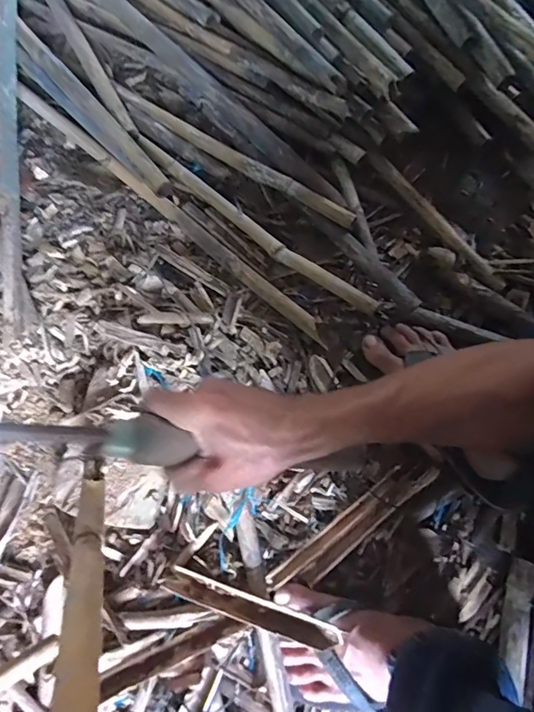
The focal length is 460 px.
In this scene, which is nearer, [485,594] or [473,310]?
[485,594]

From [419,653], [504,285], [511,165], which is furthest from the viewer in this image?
[511,165]

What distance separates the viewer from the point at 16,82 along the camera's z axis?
2.311 ft

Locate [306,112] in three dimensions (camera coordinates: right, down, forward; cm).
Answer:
(5.9, -36.1, 67.2)

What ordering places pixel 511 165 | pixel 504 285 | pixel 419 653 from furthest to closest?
pixel 511 165 > pixel 504 285 > pixel 419 653

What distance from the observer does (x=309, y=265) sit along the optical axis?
611 millimetres

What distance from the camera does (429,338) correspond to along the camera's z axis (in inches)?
23.97

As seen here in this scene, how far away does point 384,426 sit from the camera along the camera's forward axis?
33.7cm

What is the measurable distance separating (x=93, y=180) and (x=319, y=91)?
0.36m

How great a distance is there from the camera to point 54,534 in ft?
1.87

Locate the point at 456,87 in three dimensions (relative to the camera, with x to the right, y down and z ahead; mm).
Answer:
(275, -390, 659)

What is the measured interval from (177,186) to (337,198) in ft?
0.79

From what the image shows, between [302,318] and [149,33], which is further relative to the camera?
[149,33]

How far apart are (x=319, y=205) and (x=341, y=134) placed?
0.13 m

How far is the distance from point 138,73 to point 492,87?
56.6 cm

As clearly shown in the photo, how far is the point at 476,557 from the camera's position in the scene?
0.56 m

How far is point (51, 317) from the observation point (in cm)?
60.7

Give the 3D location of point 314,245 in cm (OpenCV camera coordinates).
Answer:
(6.9, -16.2, 66.8)

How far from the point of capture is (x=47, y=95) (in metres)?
0.73

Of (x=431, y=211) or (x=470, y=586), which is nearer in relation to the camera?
(x=470, y=586)

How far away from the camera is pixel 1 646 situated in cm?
53.5

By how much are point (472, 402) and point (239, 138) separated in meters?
0.55

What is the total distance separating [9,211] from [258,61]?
16.33 inches
